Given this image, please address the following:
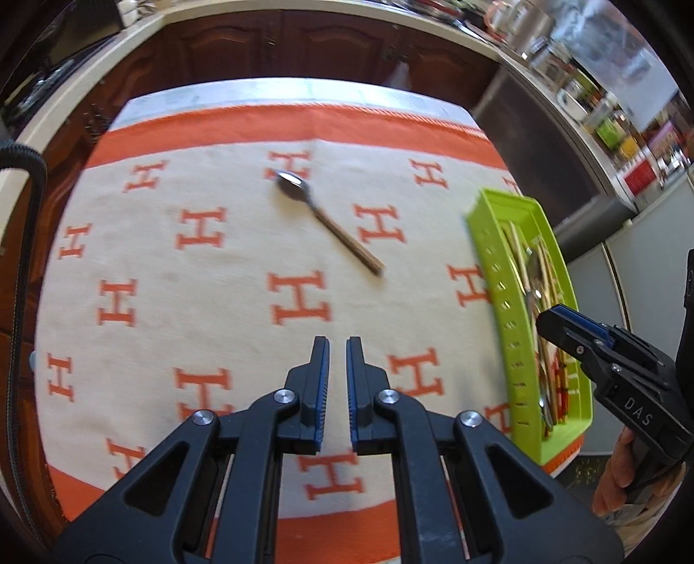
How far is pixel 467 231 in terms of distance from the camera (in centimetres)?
26.6

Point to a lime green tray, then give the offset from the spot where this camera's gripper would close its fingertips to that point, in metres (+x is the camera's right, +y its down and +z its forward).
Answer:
(498,277), offset (0.153, -0.030, 0.095)

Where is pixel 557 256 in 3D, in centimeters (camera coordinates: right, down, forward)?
(25.7, -2.0, 23.8)

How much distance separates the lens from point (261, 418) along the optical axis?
0.213 feet

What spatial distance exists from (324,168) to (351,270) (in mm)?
116

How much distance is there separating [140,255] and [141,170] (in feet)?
0.38

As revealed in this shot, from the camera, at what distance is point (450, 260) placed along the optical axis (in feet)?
0.81

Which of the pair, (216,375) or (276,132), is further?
(276,132)

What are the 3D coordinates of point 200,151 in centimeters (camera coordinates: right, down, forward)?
(-15.3, -13.4, 24.3)

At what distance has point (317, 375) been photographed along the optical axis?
8.9 cm

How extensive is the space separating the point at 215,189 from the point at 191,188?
0.03m

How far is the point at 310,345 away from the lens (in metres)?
0.19

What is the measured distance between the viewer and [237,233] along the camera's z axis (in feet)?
0.70

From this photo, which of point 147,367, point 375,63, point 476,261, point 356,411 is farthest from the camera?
point 375,63

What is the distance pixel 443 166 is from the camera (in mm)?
303

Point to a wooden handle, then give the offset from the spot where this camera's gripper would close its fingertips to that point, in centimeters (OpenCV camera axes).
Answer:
(329, 223), offset (-0.9, -7.8, 10.0)

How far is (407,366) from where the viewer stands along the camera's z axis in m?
0.20

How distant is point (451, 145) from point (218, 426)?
40.4 cm

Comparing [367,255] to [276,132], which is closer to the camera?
[367,255]
